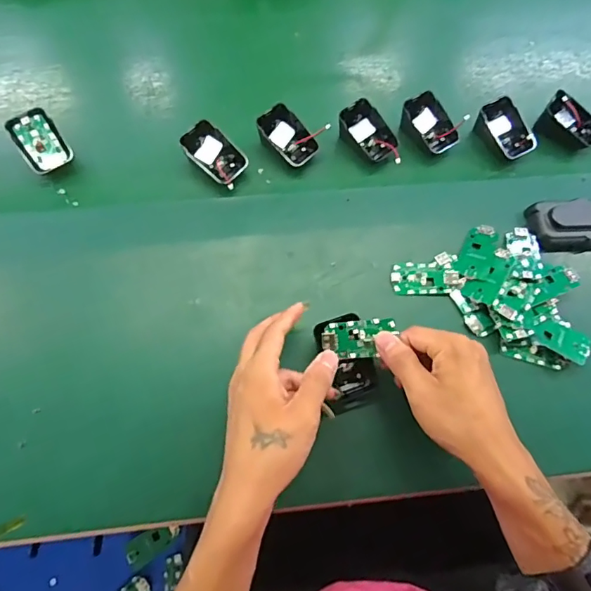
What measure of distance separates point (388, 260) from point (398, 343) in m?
0.114

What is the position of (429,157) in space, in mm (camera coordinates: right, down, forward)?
(155, -161, 531)

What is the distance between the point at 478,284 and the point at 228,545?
0.311 metres

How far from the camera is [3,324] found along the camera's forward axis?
46.6cm

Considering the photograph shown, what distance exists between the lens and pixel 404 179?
52.4 centimetres

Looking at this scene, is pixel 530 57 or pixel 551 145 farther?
pixel 530 57

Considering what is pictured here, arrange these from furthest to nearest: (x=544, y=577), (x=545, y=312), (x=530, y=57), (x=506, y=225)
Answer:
(x=530, y=57)
(x=506, y=225)
(x=545, y=312)
(x=544, y=577)

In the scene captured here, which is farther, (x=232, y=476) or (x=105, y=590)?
(x=105, y=590)

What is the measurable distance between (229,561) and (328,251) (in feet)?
0.901

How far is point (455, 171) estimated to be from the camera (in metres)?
0.535

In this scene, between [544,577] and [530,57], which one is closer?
[544,577]

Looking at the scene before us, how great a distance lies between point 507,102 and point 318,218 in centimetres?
25.6

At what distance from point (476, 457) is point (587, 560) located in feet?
0.308

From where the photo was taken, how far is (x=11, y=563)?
1.989 ft

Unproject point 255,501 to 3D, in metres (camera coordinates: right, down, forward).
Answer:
(-0.026, 0.134, 0.335)

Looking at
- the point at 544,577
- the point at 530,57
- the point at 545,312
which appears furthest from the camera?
the point at 530,57

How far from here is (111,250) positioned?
0.501 m

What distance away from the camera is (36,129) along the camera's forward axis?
503 millimetres

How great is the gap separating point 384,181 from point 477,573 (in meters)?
0.444

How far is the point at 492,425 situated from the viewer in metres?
0.347

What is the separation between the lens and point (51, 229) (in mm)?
499

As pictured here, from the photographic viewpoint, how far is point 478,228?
484 mm

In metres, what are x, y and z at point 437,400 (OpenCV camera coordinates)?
(0.105, 0.075, 0.358)
